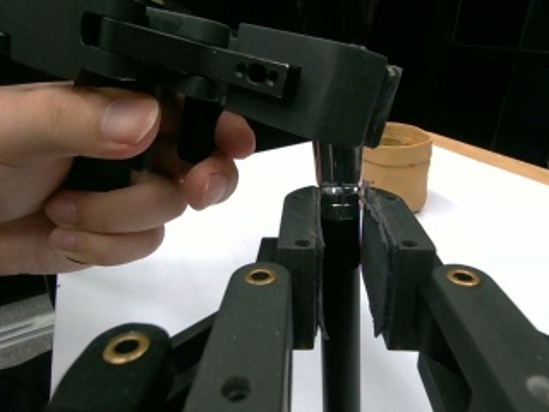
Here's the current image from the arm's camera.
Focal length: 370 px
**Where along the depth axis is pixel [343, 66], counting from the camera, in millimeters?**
79 mm.

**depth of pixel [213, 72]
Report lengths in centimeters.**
9.8 cm.

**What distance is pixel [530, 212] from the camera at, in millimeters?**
351 mm.

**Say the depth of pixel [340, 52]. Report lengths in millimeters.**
77 mm.

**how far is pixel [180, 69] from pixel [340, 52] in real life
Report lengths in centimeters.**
4.4 cm.

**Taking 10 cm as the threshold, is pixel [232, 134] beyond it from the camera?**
Yes.

